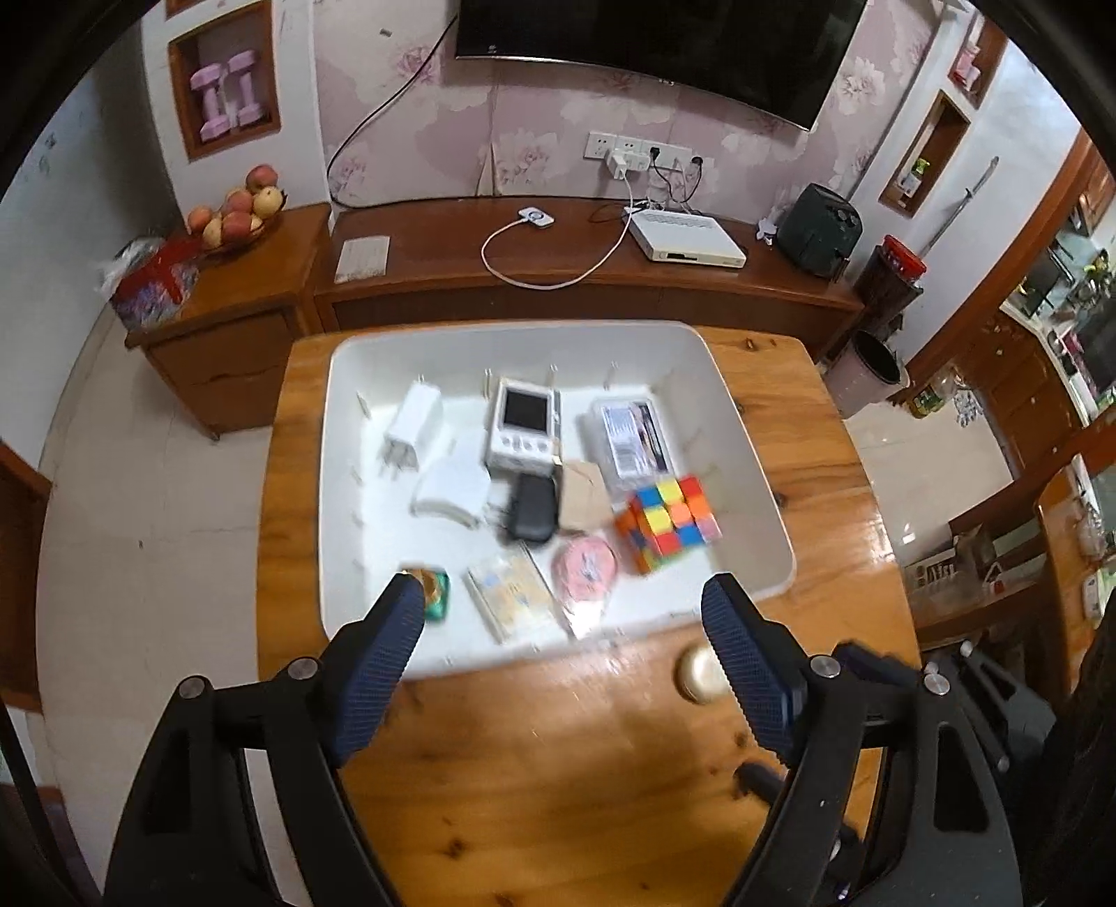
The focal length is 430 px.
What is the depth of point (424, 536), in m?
0.317
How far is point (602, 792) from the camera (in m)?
0.249
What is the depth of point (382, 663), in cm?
8.6
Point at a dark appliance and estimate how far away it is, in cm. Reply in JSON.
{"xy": [819, 231], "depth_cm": 104.0}
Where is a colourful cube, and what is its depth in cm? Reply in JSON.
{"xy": [664, 521], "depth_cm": 29.8}
